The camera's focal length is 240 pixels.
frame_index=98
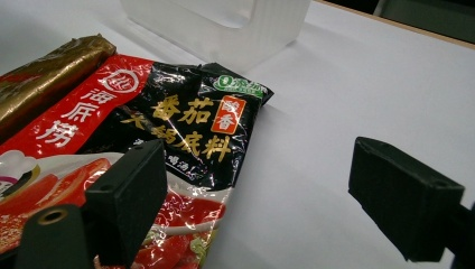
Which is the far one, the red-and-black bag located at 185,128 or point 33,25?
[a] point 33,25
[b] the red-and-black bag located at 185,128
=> [a]
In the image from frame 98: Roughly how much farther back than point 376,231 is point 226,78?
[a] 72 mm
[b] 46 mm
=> [b]
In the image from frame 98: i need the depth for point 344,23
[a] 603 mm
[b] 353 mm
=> [b]
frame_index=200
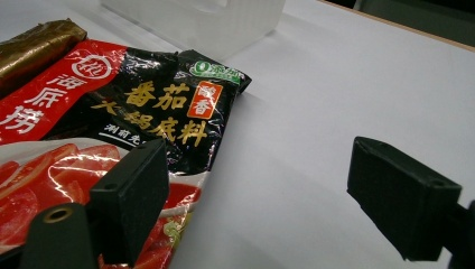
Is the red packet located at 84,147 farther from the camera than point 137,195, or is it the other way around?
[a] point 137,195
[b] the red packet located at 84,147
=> [b]
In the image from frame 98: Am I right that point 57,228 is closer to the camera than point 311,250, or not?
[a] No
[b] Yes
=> [b]
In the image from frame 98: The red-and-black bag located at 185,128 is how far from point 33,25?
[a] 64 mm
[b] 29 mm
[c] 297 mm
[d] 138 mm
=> [c]
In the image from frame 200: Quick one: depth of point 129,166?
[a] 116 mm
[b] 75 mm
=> [b]
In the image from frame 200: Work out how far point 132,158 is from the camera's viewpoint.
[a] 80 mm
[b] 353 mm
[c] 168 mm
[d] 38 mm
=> [a]
